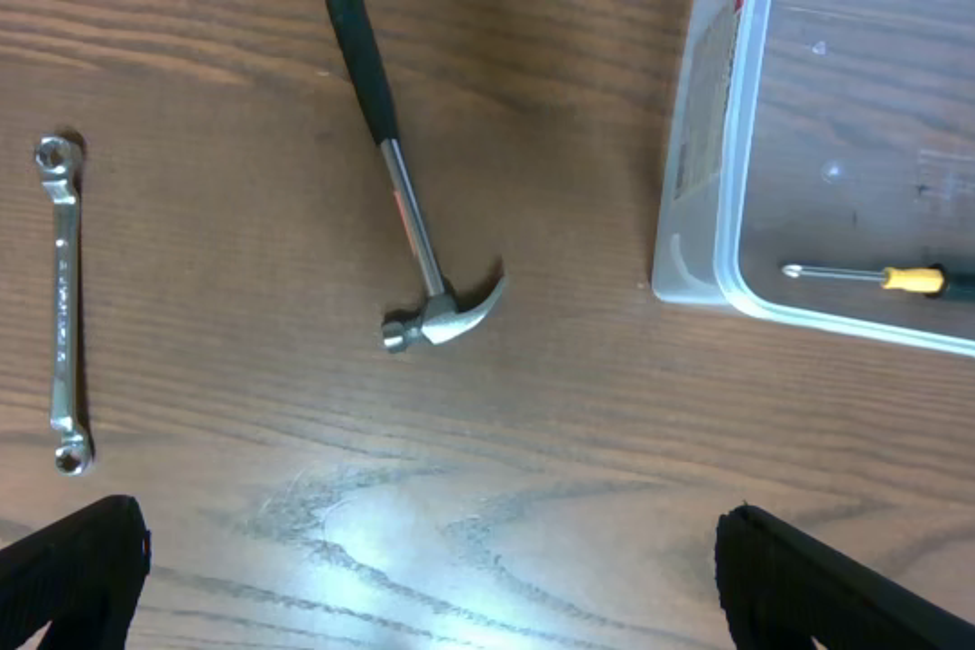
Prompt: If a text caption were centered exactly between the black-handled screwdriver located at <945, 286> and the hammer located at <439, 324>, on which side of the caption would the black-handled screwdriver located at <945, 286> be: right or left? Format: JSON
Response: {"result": "right"}

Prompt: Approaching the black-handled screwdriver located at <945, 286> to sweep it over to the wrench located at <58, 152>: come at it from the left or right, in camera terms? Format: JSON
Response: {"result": "right"}

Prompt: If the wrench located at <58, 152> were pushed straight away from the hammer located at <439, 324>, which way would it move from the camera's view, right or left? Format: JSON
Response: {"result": "left"}

